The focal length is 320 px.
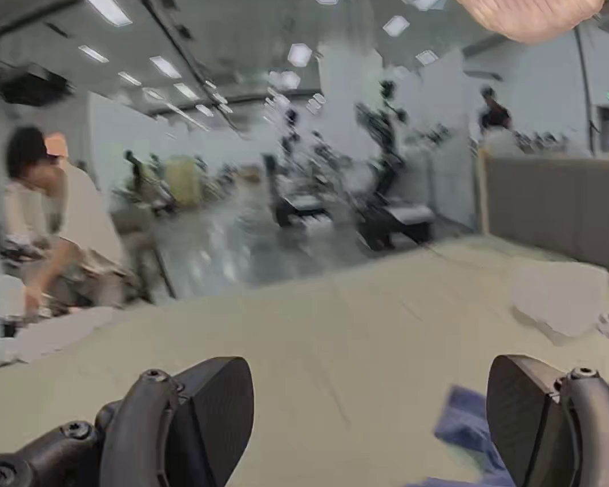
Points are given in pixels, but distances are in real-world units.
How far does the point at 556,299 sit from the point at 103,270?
161.7cm

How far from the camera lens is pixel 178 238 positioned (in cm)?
491.9

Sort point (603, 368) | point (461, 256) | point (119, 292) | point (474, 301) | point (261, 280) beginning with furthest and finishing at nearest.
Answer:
point (261, 280)
point (119, 292)
point (461, 256)
point (474, 301)
point (603, 368)

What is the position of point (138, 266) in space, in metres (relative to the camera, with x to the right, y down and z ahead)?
(-0.754, 0.112, 1.368)

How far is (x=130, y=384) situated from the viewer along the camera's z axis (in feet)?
2.072

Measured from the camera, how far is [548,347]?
1.624ft

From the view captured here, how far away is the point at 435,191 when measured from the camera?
142.25 inches

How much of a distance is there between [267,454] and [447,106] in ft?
10.838

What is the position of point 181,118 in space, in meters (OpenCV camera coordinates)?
(-2.913, -2.732, 6.776)

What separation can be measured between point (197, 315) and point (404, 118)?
236.5cm

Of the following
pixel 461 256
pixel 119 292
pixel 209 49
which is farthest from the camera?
pixel 209 49

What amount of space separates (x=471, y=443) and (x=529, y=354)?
24.9 cm

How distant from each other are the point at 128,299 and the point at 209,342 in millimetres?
745

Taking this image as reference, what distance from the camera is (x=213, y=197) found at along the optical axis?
23.754 ft

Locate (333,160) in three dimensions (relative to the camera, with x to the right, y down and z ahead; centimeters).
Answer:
(37.4, -113.8, 432.9)

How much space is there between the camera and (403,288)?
0.913m

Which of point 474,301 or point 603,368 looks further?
point 474,301

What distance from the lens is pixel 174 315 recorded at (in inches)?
38.41

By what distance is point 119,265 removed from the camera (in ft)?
4.327

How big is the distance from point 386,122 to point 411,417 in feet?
8.785

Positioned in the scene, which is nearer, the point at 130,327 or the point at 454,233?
the point at 130,327

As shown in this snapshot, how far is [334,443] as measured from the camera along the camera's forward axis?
437mm

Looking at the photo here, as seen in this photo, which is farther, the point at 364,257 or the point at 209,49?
the point at 209,49
